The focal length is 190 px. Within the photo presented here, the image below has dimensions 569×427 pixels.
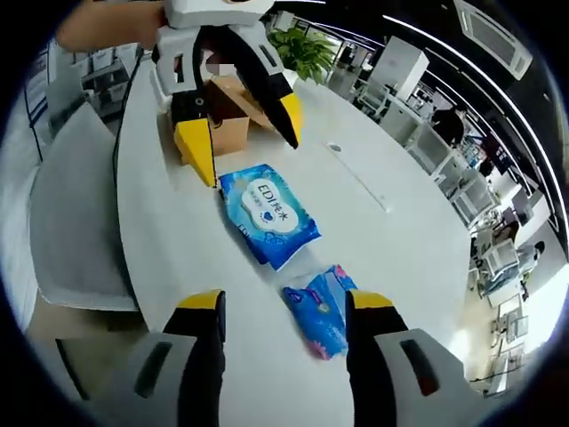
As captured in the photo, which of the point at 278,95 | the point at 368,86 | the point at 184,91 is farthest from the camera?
the point at 368,86

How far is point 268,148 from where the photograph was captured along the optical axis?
0.459 meters

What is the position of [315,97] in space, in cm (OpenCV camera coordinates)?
(15.4, -59.6, 84.6)

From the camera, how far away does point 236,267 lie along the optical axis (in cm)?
27.1

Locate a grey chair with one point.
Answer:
[72, 223]

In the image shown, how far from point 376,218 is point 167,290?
461mm

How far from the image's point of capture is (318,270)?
1.006 ft

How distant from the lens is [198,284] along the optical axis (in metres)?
0.237

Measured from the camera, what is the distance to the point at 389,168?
617 mm

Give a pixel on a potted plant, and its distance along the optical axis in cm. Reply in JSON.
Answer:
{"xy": [307, 53], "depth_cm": 56.8}

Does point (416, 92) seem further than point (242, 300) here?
Yes

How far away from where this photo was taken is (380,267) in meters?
0.347

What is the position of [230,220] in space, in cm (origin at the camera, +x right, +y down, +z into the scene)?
(-9.5, 1.6, 31.4)

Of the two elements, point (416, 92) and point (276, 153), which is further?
point (416, 92)

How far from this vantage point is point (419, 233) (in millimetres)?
456

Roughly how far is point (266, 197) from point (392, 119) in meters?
3.236

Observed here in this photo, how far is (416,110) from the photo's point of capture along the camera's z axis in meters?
3.717

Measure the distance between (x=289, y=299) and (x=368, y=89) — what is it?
3577mm

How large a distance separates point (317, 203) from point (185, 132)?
0.330 metres

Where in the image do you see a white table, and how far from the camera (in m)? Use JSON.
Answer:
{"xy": [187, 267], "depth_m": 0.245}
